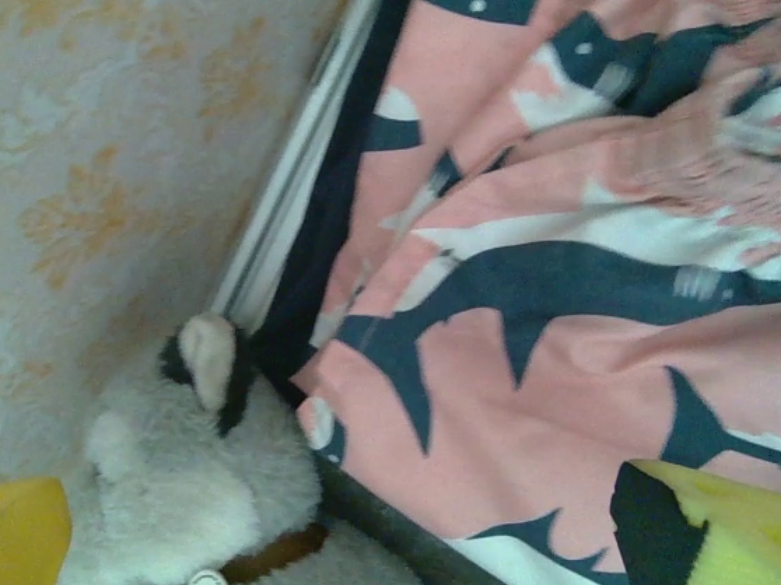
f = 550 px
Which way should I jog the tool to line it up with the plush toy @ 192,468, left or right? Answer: Left.
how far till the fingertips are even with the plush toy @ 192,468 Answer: 8.9 centimetres.
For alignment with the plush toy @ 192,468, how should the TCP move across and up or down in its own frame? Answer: 5.5 centimetres to the left, then 8.2 centimetres down.
